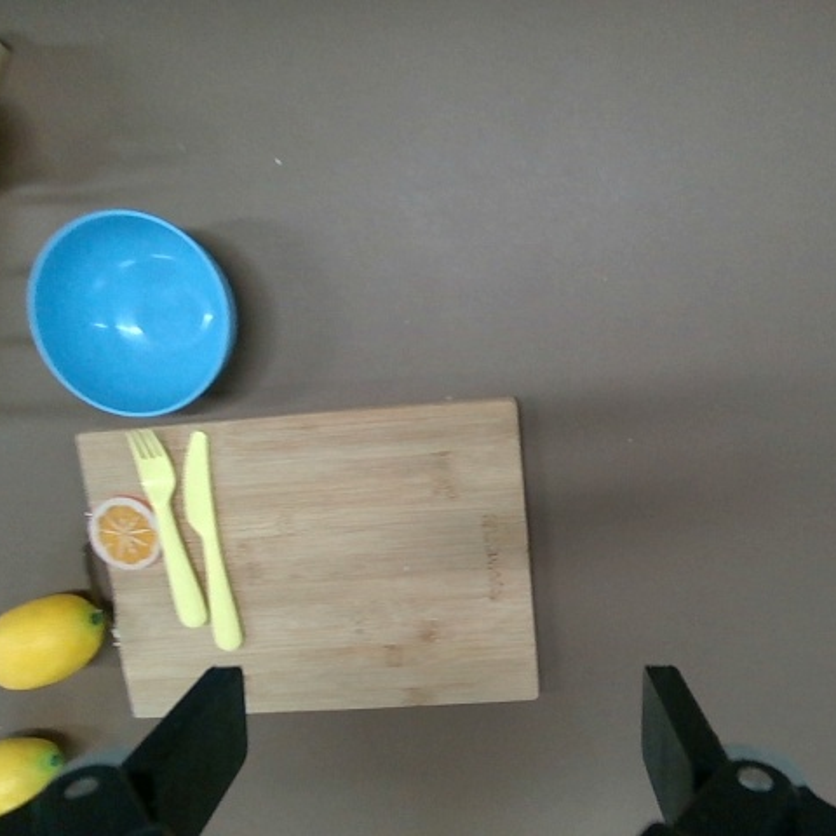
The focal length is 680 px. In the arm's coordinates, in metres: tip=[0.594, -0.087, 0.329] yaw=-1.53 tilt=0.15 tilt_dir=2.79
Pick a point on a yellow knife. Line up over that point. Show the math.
Yellow knife: at (197, 465)
Where the gripper would land: (499, 408)
Gap right in the picture ≈ -0.224 m
Gap up in the picture ≈ -0.038 m
Picture right, in the arm's axes = (cos(yaw), sin(yaw)) = (cos(-1.53), sin(-1.53)) = (0.041, -0.999)
Picture up, in the arm's axes = (-sin(yaw), cos(yaw)) = (0.999, 0.041)
Move = gap right · picture right + gap up · picture up = -0.224 · (0.041, -0.999) + (-0.038) · (0.999, 0.041) = (-0.047, 0.222) m
Goal = tip + move = (0.594, -0.087) + (-0.047, 0.222) = (0.547, 0.135) m
Length of the move = √((-0.047)² + 0.222²) = 0.227 m
Lined up before moving (within 0.02 m)? 0.227 ≥ 0.02, so no
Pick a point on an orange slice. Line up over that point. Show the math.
Orange slice: at (121, 526)
Where the gripper would land: (499, 408)
Gap right in the picture ≈ -0.289 m
Gap up in the picture ≈ -0.084 m
Picture right, in the arm's axes = (cos(yaw), sin(yaw)) = (cos(-1.53), sin(-1.53)) = (0.041, -0.999)
Picture up, in the arm's axes = (-sin(yaw), cos(yaw)) = (0.999, 0.041)
Move = gap right · picture right + gap up · picture up = -0.289 · (0.041, -0.999) + (-0.084) · (0.999, 0.041) = (-0.096, 0.285) m
Goal = tip + move = (0.594, -0.087) + (-0.096, 0.285) = (0.498, 0.198) m
Length of the move = √((-0.096)² + 0.285²) = 0.301 m
Lined up before moving (within 0.02 m)? 0.301 ≥ 0.02, so no
